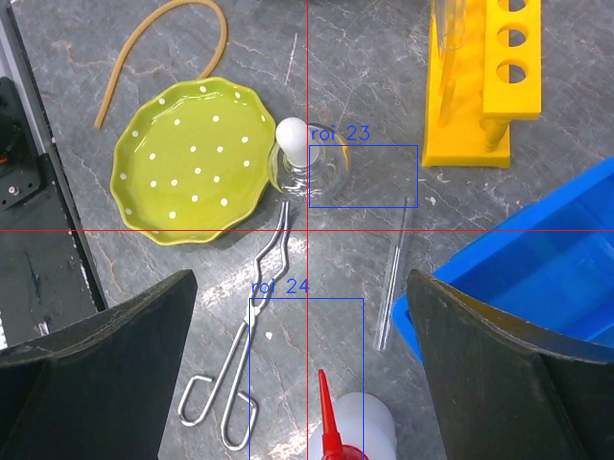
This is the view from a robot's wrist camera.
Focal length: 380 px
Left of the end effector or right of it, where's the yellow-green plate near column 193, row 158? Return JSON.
{"value": "left"}

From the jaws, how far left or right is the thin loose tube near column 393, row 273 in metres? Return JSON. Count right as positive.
{"right_m": 0.085}

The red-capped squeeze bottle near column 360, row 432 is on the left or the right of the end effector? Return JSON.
{"value": "right"}

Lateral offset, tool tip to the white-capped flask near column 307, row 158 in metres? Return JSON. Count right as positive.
{"right_m": 0.005}

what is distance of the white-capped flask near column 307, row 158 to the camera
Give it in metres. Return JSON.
{"value_m": 0.314}

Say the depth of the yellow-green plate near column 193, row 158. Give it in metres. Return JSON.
{"value_m": 0.418}

